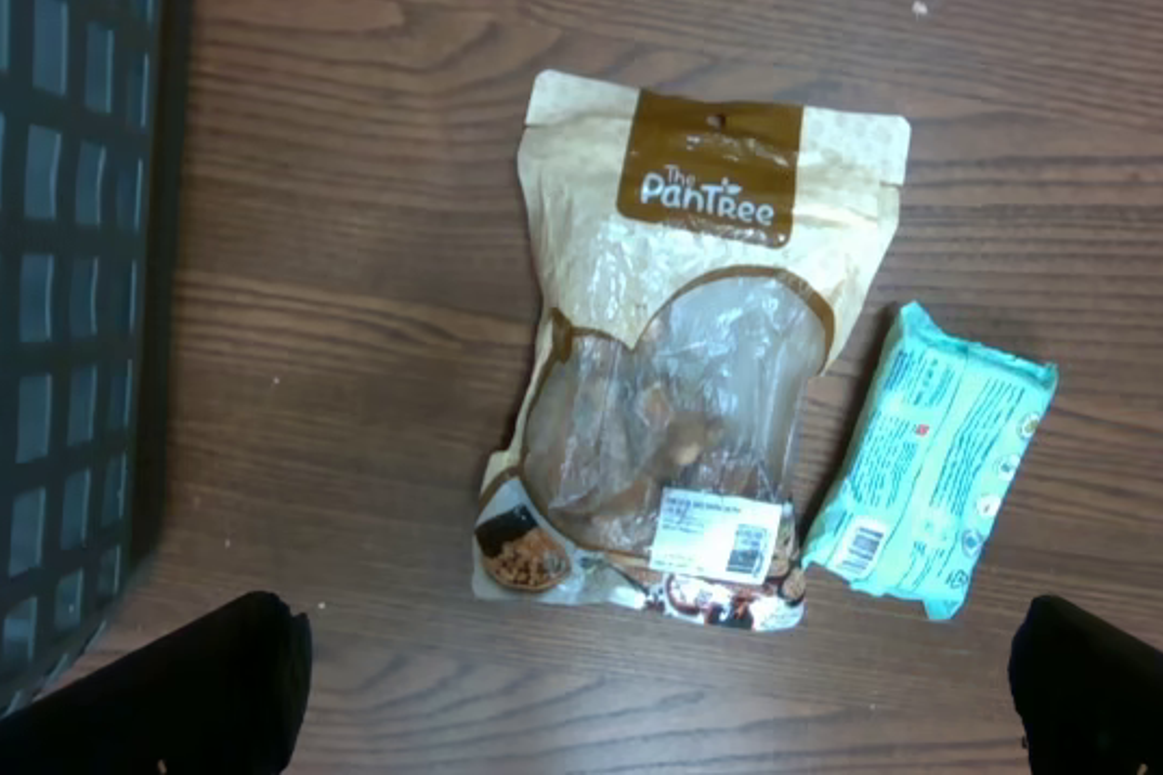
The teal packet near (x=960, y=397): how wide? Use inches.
2.8 inches

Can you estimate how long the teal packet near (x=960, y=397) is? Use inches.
4.6 inches

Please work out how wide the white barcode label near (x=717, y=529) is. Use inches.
1.9 inches

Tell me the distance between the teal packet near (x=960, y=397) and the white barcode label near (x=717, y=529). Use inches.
4.5 inches

